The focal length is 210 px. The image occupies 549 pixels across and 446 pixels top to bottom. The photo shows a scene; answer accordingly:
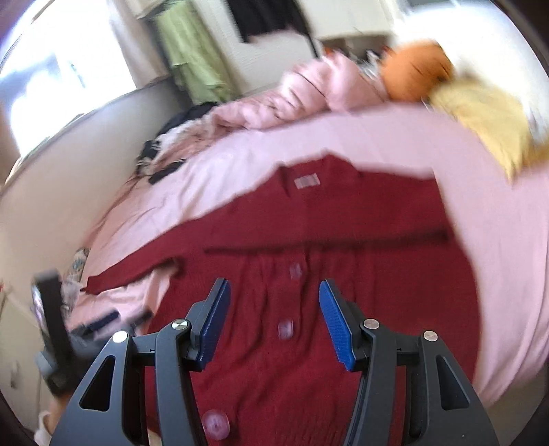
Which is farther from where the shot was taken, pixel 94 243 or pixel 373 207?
pixel 94 243

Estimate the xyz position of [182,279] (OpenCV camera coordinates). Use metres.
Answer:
(-0.180, 0.097, 0.380)

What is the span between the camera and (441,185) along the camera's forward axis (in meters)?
0.31

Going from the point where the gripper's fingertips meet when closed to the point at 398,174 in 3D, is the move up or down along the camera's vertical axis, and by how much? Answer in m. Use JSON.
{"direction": "up", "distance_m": 0.149}

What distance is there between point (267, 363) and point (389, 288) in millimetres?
178

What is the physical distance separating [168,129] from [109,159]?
414 mm

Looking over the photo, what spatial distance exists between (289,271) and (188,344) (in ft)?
0.82

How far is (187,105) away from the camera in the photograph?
1493 millimetres

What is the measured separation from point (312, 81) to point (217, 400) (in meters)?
1.02

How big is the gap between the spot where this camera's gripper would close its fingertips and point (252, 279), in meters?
0.21

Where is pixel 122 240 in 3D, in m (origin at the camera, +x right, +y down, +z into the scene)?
(-0.568, 0.040, 0.647)

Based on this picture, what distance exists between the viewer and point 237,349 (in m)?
0.25

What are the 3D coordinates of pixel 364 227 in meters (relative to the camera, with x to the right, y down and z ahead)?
(0.142, -0.003, 0.306)

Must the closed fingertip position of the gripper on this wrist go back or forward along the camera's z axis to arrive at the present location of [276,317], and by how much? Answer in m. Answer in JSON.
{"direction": "forward", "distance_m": 0.131}

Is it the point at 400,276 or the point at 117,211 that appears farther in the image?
the point at 117,211

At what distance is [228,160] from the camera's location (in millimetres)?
749

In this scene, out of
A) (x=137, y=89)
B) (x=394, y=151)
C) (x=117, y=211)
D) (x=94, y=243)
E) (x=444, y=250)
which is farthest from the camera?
(x=137, y=89)

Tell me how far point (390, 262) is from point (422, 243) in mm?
60

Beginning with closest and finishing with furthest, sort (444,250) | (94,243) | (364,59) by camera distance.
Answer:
(444,250), (94,243), (364,59)

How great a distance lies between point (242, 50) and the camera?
117.5 centimetres

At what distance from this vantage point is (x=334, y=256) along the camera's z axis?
11.77 inches

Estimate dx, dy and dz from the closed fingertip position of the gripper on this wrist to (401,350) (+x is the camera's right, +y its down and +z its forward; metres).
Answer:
(0.048, 0.009, -0.069)

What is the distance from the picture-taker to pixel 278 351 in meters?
0.22

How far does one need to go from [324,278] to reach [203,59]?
64.32 inches

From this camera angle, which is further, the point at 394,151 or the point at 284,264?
the point at 394,151

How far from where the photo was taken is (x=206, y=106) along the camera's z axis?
3.559 feet

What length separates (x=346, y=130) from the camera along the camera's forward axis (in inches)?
23.50
